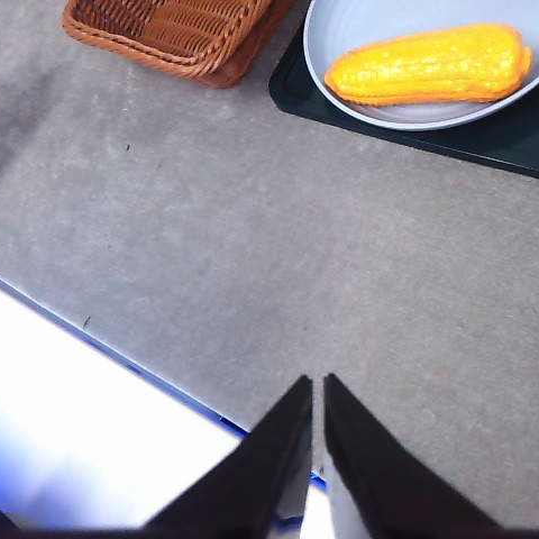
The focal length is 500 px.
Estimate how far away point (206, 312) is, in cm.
36.4
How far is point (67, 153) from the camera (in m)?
0.47
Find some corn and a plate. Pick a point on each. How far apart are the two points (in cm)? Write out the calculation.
Corn: pixel (475, 62), depth ≈ 31.3 cm
Plate: pixel (340, 25), depth ≈ 39.8 cm
Offset across the image ≈ 10.1 cm
Depth offset = 39.8 − 31.3 = 8.5 cm
Total distance = √(offset across the image² + depth offset²) = √(10.1² + 8.5²) = 13.2 cm
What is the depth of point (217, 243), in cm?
38.2
